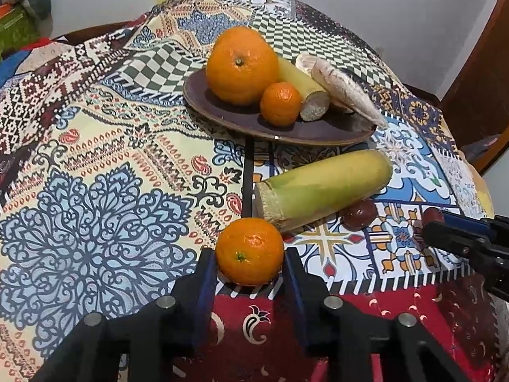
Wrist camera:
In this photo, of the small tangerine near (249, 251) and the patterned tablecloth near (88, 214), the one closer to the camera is the small tangerine.
